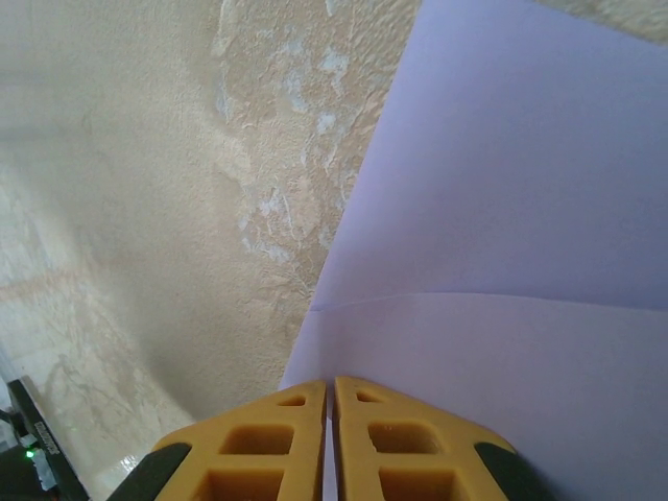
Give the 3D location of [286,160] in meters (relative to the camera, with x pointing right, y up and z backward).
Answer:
(-0.009, 0.018, -0.086)

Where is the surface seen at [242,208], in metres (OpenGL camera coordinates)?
(-0.022, 0.010, -0.100)

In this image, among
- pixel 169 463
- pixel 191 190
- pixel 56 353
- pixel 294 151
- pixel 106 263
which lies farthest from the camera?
pixel 56 353

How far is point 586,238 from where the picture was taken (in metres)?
0.053

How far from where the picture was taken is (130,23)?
112 mm

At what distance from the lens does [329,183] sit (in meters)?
0.080

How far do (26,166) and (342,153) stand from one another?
8.45 inches

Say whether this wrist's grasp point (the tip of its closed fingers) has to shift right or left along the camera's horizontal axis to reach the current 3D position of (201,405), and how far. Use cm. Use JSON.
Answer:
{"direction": "left", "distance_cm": 4.7}

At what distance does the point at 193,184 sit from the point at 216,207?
0.011 metres

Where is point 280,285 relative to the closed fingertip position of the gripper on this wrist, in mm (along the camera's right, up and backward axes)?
(-13, 25, -4)

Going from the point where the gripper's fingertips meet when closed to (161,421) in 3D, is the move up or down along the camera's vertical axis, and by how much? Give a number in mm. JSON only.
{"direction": "down", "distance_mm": 41}

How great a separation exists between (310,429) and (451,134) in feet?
0.171

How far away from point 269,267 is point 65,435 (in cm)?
35.2

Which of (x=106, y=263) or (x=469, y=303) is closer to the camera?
(x=469, y=303)

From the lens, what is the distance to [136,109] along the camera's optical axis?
12.2 centimetres

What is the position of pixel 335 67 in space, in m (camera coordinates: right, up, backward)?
(0.001, 0.032, -0.072)

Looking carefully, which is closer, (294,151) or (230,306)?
(294,151)

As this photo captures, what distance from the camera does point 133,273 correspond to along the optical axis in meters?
0.155

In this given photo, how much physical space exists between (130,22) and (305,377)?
106mm

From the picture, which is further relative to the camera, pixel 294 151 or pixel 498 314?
pixel 294 151

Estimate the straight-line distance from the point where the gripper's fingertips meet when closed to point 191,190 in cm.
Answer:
6.6

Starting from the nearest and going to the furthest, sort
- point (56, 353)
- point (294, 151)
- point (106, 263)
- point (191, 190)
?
point (294, 151) < point (191, 190) < point (106, 263) < point (56, 353)

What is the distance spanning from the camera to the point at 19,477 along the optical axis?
13.87 inches

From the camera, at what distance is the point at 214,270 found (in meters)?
0.116

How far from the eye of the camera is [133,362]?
0.593 ft

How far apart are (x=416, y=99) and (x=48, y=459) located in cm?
44.9

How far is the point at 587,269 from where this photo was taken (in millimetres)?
54
